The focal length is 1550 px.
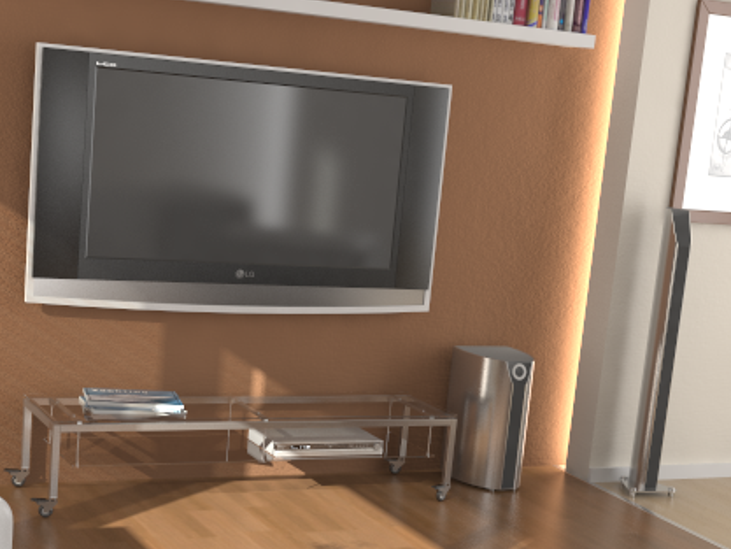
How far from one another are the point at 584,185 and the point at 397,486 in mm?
1498

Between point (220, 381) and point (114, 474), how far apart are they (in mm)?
526

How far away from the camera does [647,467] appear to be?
20.6 feet

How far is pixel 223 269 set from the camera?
5.75 m

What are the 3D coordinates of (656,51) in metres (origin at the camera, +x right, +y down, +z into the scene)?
(1.16, -0.88, 6.24)

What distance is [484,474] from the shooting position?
6134 mm

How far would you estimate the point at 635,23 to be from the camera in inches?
247

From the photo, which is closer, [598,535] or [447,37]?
[598,535]

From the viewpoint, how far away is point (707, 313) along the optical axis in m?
6.57

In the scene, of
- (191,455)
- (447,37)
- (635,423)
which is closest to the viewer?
(191,455)

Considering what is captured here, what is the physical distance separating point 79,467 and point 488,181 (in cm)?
197

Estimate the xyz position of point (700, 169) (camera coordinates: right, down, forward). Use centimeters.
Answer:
(138, -43, 642)

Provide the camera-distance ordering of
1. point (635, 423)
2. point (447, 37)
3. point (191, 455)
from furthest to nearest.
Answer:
point (635, 423)
point (447, 37)
point (191, 455)

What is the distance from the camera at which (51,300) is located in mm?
5496

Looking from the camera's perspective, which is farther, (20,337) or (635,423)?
(635,423)

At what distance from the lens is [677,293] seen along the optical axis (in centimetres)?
620

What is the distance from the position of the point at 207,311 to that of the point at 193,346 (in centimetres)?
17

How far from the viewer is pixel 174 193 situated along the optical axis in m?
5.62

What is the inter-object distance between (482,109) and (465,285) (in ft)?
2.29

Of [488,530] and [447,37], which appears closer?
[488,530]

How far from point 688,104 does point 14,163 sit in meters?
2.67

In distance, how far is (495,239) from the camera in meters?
6.34

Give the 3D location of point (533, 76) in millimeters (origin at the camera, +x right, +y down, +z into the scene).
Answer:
(675, -786, 6302)
